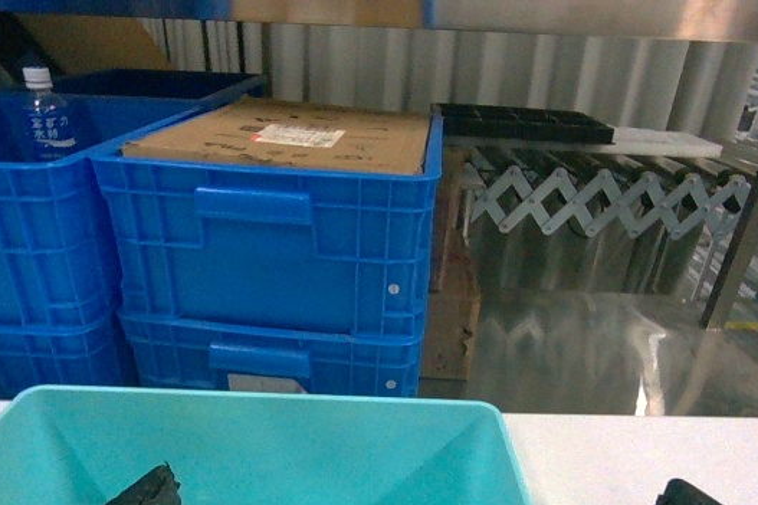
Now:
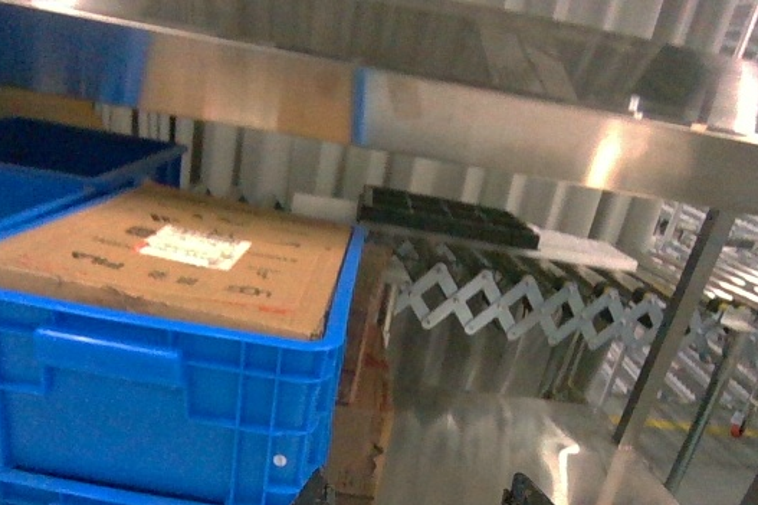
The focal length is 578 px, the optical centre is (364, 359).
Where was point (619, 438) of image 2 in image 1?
[706, 320]
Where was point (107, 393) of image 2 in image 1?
[251, 241]
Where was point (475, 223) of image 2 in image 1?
[545, 124]
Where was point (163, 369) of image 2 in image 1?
[296, 209]
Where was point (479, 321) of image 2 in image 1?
[556, 221]
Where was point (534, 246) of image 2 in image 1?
[608, 141]
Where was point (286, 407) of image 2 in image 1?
[398, 238]
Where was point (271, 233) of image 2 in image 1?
[360, 123]
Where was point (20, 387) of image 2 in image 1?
[184, 244]
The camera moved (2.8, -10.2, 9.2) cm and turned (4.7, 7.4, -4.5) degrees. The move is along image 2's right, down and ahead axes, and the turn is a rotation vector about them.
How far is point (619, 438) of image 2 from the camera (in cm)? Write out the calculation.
Match in image 1: (706, 320)
Lens distortion: small
Corrected for the turn = (706, 320) rotated by (-4.7, -7.4, 4.5) degrees = (612, 391)
Disparity in y = 391 − 438 = -47 px
Pixels from centre = 391 − 359 = 32 px
Depth = (focal length × move down − pixels from centre × move ahead) / disparity = (578 × (-10.2) − 32 × 9.2) / (-47) = (-5895.6 − 294.4) / (-47) = -6190 / (-47) = 131.7 cm
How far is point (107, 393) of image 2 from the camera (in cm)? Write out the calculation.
Match in image 1: (251, 241)
Lens distortion: small
Corrected for the turn = (251, 241) rotated by (-4.7, -7.4, 4.5) degrees = (181, 275)
Disparity in y = 275 − 393 = -118 px
Pixels from centre = 275 − 359 = -84 px
Depth = (focal length × move down − pixels from centre × move ahead) / disparity = (578 × (-10.2) − (-84) × 9.2) / (-118) = (-5895.6 − (-772.8)) / (-118) = -5122.8 / (-118) = 43.4 cm
